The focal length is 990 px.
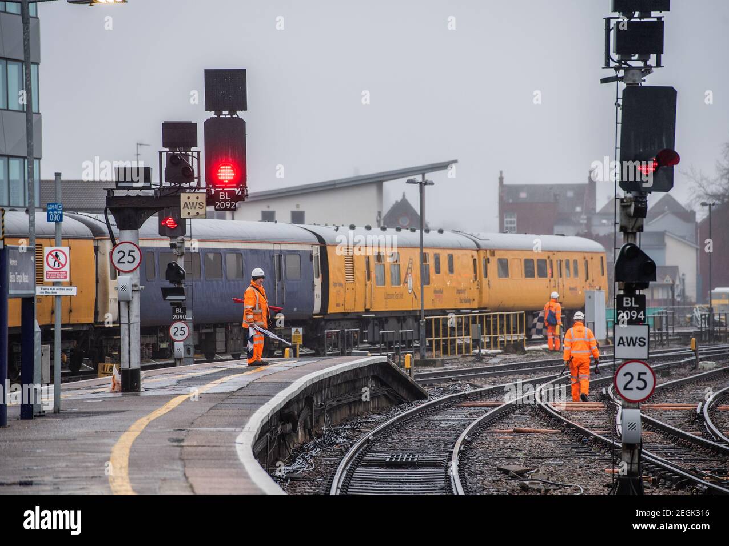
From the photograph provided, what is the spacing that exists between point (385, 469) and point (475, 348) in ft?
79.4

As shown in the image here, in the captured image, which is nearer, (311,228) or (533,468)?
(533,468)

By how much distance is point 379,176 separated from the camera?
56.5 m

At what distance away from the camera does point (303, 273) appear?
2975 centimetres

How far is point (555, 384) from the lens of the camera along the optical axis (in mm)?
24600

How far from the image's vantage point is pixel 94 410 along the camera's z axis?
44.1 ft

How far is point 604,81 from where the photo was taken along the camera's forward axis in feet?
36.4

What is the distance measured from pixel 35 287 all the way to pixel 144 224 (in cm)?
1323

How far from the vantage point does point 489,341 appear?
123ft

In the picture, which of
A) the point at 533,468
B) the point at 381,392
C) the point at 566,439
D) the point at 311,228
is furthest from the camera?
the point at 311,228

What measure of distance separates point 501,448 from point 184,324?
29.5ft

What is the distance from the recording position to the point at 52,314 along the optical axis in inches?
894

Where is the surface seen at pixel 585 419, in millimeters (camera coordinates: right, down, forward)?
(4163, 2766, 18742)

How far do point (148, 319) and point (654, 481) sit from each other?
611 inches

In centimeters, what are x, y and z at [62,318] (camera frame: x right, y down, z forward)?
(-697, 105, 2295)

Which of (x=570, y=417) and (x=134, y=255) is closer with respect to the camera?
(x=134, y=255)

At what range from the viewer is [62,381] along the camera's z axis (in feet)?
71.3

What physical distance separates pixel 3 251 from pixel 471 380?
17.2 metres

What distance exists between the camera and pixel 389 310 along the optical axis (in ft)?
108

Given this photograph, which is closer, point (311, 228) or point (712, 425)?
point (712, 425)

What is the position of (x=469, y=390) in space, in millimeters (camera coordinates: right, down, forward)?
(2558, 2857, 24167)

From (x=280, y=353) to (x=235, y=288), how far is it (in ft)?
10.0
